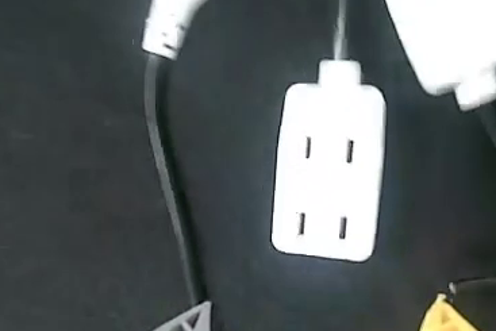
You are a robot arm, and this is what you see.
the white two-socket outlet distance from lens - 0.177 metres
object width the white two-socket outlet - 0.030 metres
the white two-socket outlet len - 0.056 metres
